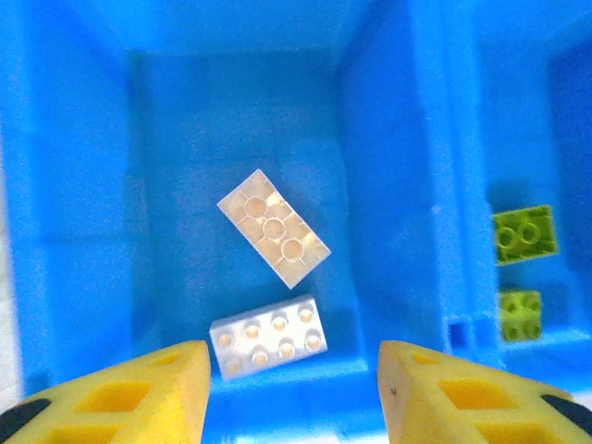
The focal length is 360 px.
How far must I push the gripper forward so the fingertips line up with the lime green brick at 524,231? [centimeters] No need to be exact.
14 cm.
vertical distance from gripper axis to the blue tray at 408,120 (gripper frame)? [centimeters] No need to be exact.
Up: 5 cm.
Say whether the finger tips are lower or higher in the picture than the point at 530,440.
Higher.
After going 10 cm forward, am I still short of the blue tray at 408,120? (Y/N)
N.
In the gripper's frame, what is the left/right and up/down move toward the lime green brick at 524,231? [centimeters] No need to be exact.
Right: 15 cm and down: 3 cm.
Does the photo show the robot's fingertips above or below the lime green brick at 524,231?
Below.
